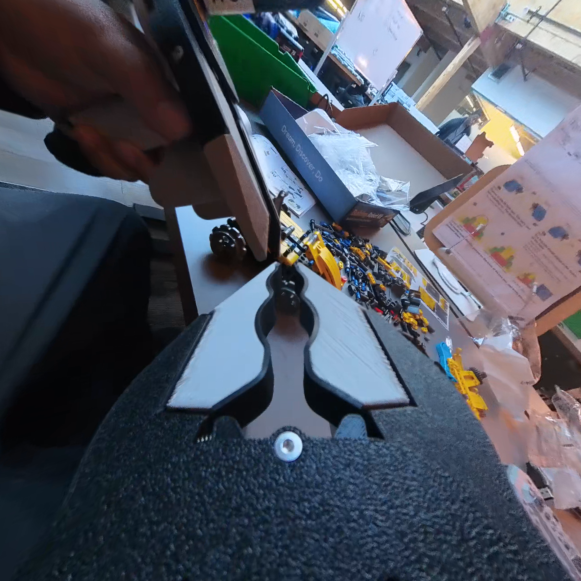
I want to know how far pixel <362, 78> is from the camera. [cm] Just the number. 301.8
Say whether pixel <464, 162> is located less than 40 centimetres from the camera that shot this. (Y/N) N
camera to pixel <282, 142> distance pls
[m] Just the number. 0.499
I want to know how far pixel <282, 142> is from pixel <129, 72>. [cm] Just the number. 43.5
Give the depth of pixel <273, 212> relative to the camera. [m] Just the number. 0.176
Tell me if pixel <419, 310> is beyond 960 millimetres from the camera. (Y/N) N
